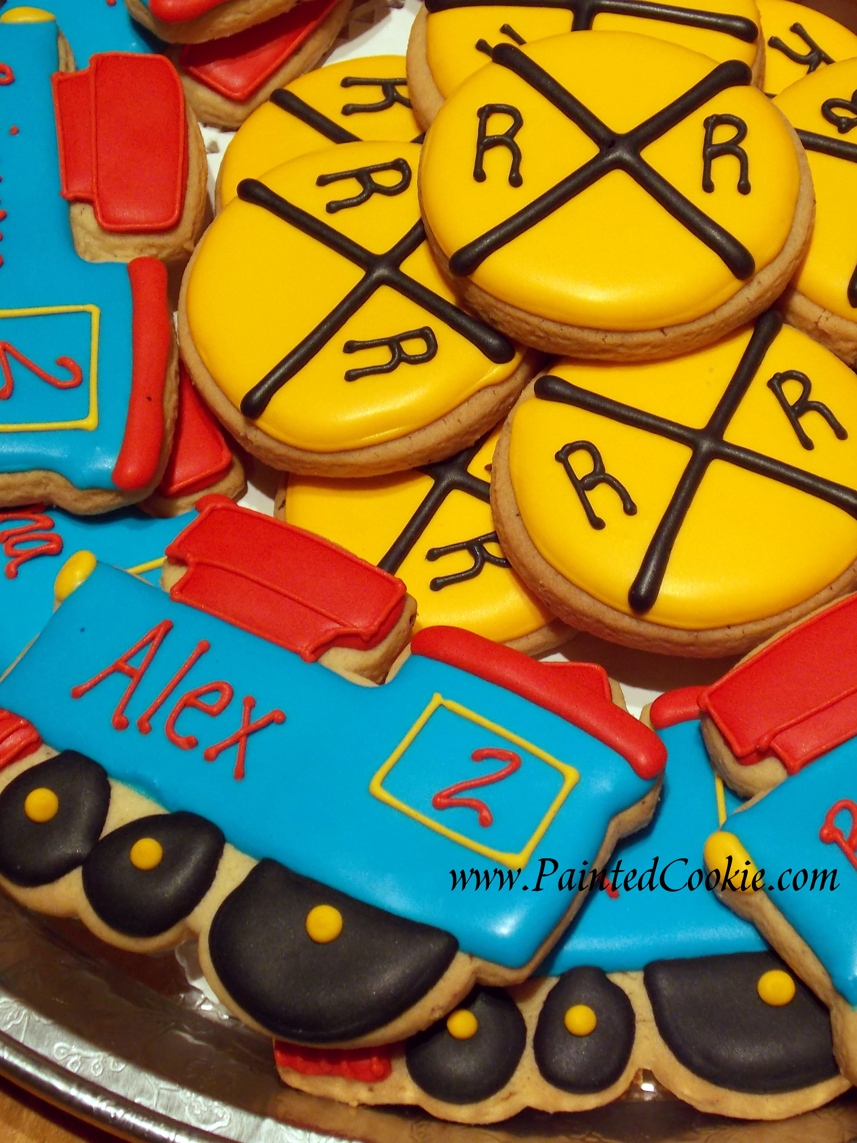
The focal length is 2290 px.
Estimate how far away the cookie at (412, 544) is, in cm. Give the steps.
Opposite edges: (276, 496), (570, 633)
Actual span: about 6.4 cm
Span in the image = sqrt((570 - 276)^2 + (633 - 496)^2) = 324 px
Distance from the camera = focal length * actual span / span in the image = 2290 * 6.4 / 324 = 45.2 cm
